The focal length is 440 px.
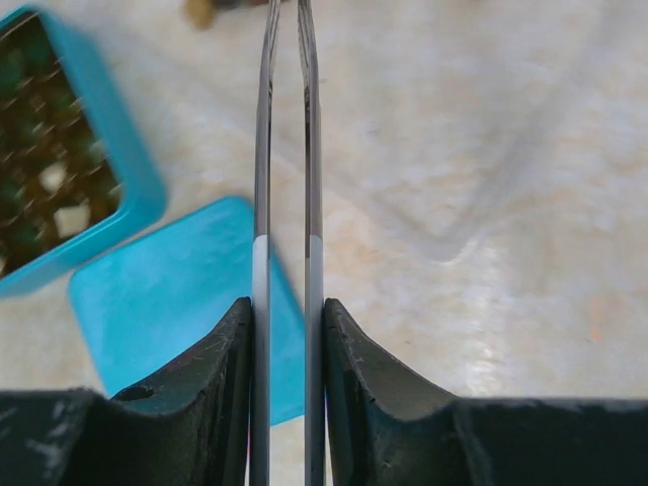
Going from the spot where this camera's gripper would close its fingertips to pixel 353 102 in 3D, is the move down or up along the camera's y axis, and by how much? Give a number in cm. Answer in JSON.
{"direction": "up", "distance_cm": 13.2}

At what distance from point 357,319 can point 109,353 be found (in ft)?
0.70

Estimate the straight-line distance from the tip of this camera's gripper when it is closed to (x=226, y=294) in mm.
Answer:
216

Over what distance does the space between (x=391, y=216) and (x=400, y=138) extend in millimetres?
61

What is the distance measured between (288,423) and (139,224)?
204 mm

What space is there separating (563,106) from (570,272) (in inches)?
4.81

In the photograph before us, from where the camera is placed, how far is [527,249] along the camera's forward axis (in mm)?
332

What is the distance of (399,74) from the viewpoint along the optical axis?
34.4 centimetres

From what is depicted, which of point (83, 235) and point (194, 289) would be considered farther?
point (194, 289)

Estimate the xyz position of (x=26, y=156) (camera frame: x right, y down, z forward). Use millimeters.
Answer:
(-242, -71, 342)

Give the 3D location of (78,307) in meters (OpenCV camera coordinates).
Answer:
(-0.214, 0.056, 0.368)

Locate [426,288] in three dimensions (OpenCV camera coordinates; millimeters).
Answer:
(78, 35, 341)

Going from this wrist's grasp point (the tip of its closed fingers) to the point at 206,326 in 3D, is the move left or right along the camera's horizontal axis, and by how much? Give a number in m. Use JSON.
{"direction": "left", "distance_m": 0.086}

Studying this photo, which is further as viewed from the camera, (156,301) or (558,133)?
(156,301)

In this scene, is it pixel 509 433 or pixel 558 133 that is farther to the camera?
pixel 558 133

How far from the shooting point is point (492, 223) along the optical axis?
335 millimetres

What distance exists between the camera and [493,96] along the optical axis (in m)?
0.34

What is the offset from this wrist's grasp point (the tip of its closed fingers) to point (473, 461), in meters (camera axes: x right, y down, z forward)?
(0.023, -0.005, -0.115)

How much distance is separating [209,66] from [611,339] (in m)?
0.38

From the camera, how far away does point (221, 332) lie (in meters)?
0.11

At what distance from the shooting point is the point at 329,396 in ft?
0.39

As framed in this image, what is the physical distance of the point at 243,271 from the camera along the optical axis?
350 mm

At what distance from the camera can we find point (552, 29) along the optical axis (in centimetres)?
33.0

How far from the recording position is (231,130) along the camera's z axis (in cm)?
36.2

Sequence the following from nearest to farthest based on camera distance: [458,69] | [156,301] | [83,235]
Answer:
[83,235] < [458,69] < [156,301]

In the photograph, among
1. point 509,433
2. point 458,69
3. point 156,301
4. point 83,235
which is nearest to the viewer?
point 509,433

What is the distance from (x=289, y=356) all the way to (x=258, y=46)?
0.25 meters
